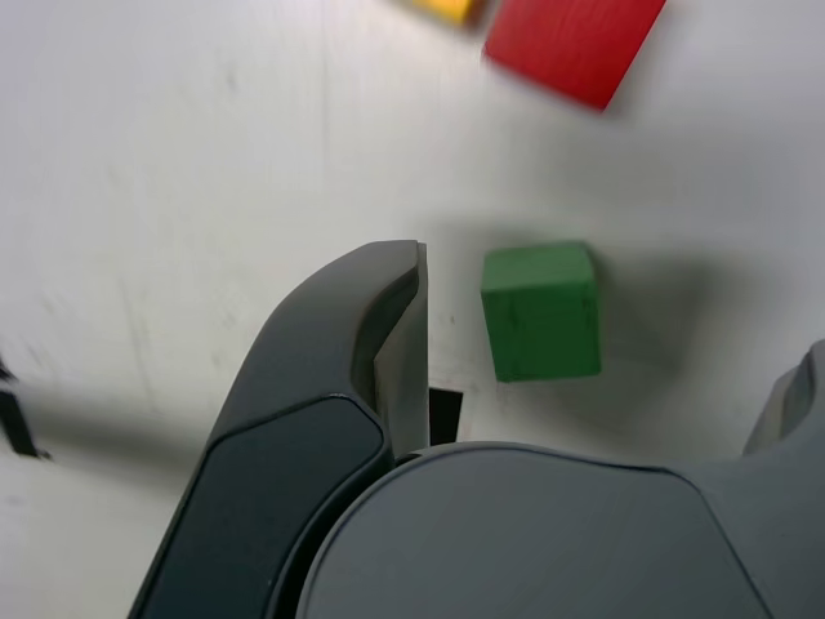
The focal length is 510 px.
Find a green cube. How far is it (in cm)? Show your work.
Pixel: (544, 312)
Endpoints: (485, 319), (599, 305)
Apparent span = sqrt((599 - 485)^2 + (319 - 305)^2) = 115 px
Actual span: about 3.7 cm
Depth = focal length * actual span / apparent span = 510 * 3.7 / 115 = 16.4 cm
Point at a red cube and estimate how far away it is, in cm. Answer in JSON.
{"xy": [576, 41], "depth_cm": 13.7}
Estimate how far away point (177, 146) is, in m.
0.213
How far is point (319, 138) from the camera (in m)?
0.200
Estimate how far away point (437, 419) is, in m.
0.256
